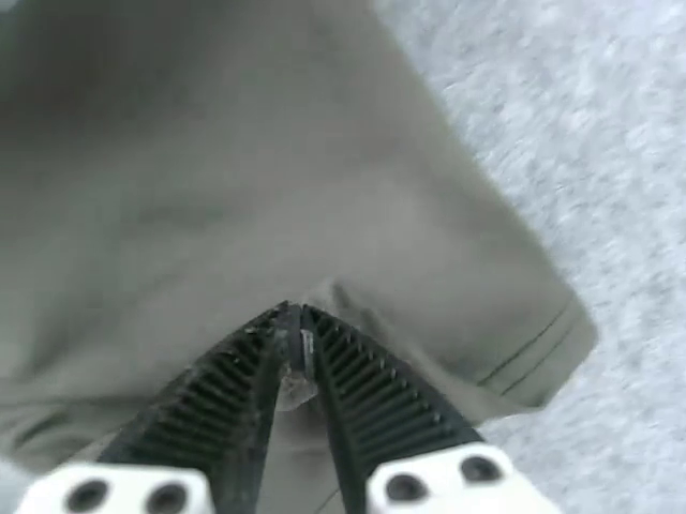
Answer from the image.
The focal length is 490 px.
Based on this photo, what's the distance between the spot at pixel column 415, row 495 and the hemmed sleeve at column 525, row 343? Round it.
12 centimetres.
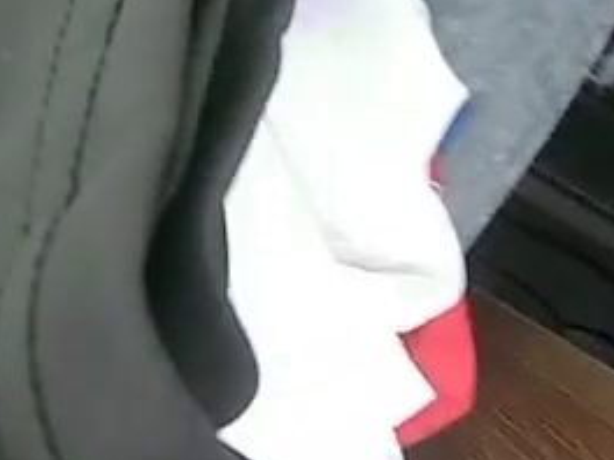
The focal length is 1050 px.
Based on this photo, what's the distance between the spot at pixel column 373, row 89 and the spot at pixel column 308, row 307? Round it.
5 centimetres.
